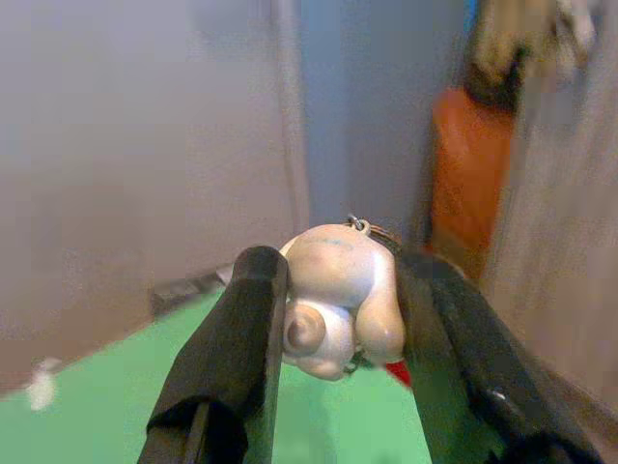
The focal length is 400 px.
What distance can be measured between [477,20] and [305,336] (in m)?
0.930

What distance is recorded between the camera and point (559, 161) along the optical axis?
0.587 meters

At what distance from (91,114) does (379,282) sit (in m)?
0.644

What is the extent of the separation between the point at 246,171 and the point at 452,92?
1.521ft

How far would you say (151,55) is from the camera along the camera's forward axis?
0.599 meters

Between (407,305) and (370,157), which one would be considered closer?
(407,305)

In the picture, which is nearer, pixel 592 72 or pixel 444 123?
pixel 592 72

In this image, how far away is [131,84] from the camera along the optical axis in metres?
0.604

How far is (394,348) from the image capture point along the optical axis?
0.087 m

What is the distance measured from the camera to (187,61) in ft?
2.058

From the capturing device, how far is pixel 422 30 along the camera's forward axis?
0.811 metres

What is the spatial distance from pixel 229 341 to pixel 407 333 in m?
0.043

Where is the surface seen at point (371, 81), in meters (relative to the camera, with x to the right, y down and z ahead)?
(0.119, -0.309, 0.807)

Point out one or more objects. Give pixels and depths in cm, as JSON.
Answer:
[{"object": "keys", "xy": [340, 300], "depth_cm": 9.2}]

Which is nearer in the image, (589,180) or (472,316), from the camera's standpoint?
(472,316)

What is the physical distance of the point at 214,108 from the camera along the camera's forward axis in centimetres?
68.3

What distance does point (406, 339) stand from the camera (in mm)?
88

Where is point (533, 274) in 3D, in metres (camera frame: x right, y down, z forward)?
(0.382, 0.072, 0.680)
